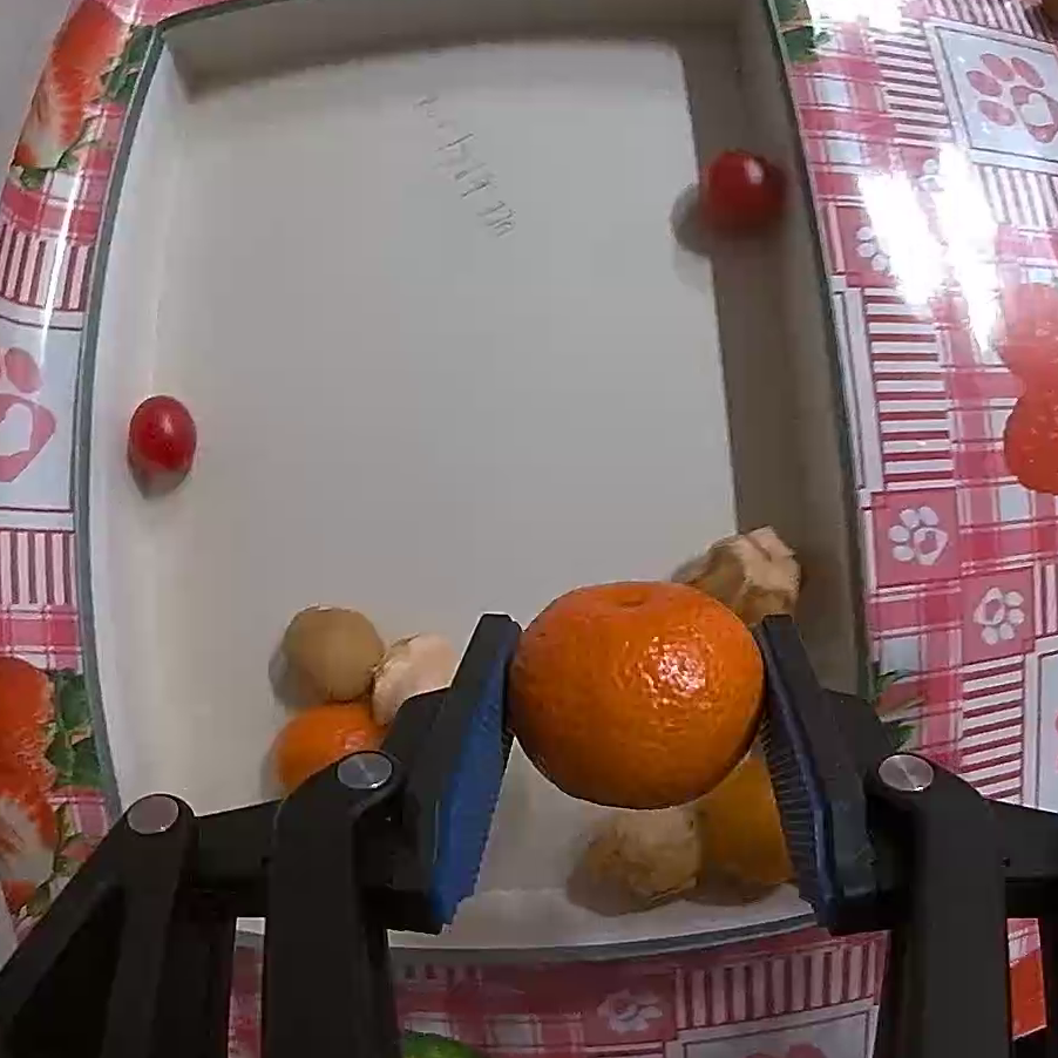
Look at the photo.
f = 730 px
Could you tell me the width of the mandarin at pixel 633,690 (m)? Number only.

0.038

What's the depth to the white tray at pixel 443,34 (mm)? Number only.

219

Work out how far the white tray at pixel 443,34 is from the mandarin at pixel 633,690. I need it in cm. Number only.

22.8

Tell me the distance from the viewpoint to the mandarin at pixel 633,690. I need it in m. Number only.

0.096

